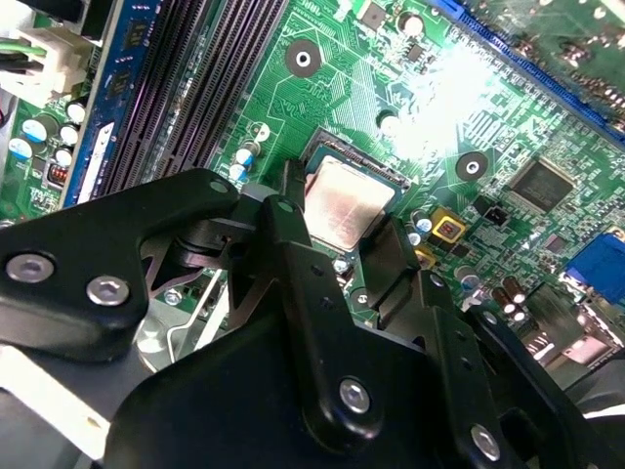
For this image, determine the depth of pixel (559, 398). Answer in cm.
9.8
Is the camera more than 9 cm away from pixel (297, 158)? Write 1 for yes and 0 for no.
1
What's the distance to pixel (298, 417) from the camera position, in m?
0.063
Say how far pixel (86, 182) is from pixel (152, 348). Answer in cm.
10.5
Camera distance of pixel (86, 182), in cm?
12.7
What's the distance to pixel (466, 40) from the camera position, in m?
0.126
